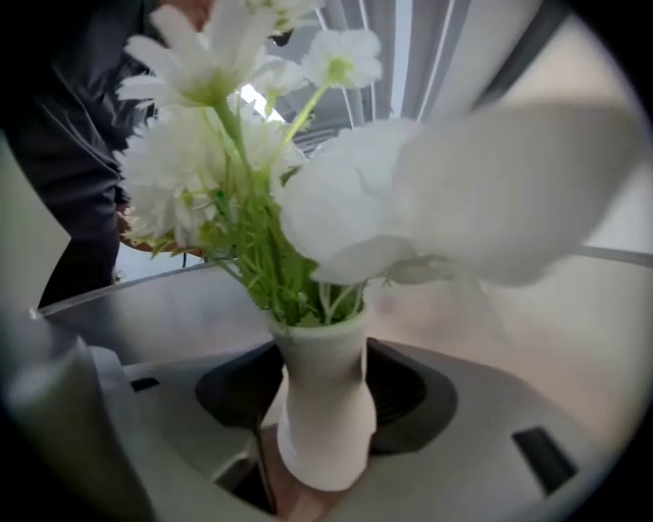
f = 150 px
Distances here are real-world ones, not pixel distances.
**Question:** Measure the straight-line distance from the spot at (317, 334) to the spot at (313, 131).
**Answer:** ~3.15 meters.

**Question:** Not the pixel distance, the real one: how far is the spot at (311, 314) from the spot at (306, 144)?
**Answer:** ~3.08 meters.

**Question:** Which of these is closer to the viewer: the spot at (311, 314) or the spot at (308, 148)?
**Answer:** The spot at (311, 314).

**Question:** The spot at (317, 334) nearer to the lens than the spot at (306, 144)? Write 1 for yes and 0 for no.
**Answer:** 1

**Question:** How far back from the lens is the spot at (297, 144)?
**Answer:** ~2.33 meters.

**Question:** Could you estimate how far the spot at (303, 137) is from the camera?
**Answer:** ~2.26 meters.

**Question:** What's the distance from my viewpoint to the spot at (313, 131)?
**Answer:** ~2.19 meters.

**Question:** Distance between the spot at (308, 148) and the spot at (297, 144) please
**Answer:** ~0.23 meters.

